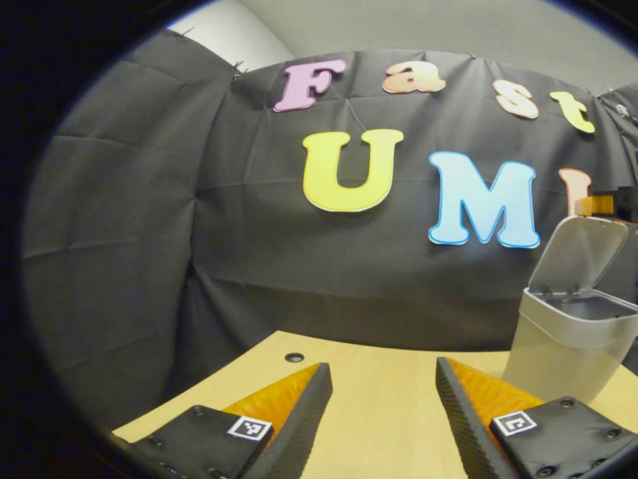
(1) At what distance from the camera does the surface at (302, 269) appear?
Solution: 74.6 centimetres
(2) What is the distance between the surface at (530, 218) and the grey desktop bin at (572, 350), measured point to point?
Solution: 52.8 centimetres
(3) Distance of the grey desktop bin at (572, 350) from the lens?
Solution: 14.7 centimetres
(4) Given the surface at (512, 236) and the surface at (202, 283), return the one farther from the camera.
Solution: the surface at (202, 283)
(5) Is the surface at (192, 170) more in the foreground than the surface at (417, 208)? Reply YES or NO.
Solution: NO
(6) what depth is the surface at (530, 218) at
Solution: 50.7 centimetres
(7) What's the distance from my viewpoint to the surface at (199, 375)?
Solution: 88.3 centimetres
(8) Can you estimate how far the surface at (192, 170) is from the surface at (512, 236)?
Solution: 121.5 centimetres
